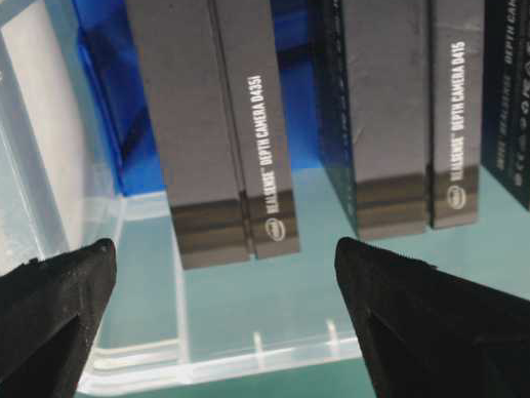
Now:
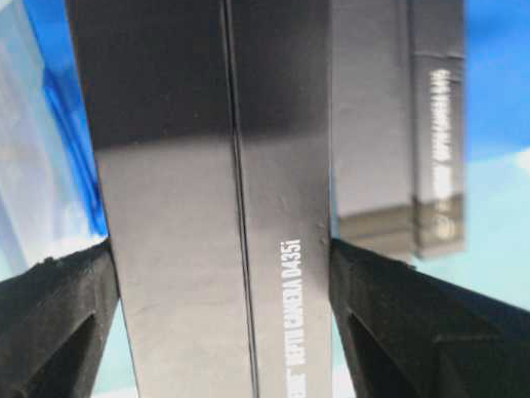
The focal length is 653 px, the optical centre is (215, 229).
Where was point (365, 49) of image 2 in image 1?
[388, 19]
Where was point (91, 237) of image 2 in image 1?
[115, 197]
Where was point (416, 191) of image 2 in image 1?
[432, 160]
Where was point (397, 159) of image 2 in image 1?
[413, 128]
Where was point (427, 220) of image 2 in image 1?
[442, 189]
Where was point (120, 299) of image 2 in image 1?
moved
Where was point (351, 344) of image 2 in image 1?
on the gripper
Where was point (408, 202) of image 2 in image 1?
[424, 171]
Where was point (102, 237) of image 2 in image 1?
[125, 196]
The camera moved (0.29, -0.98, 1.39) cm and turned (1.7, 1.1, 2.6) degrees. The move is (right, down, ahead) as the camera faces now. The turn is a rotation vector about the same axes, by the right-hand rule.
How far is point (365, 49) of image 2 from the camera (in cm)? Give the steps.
In image 1: (388, 19)
Lens distortion: small
Corrected for the turn = (388, 19) rotated by (-1.7, -1.1, -2.6) degrees = (364, 34)
Disparity in y = 34 - 49 = -15 px
Pixels from centre = 34 - 229 = -195 px
Depth = (focal length × move down - pixels from centre × move ahead) / disparity = (653 × (-0.98) - (-195) × 1.39) / (-15) = (-639.94 - (-271.05)) / (-15) = -368.89 / (-15) = 24.6 cm
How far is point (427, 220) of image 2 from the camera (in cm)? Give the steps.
In image 1: (442, 189)
Lens distortion: small
Corrected for the turn = (442, 189) rotated by (-1.7, -1.1, -2.6) degrees = (426, 199)
Disparity in y = 199 - 220 = -21 px
Pixels from centre = 199 - 229 = -30 px
Depth = (focal length × move down - pixels from centre × move ahead) / disparity = (653 × (-0.98) - (-30) × 1.39) / (-21) = (-639.94 - (-41.7)) / (-21) = -598.24 / (-21) = 28.5 cm
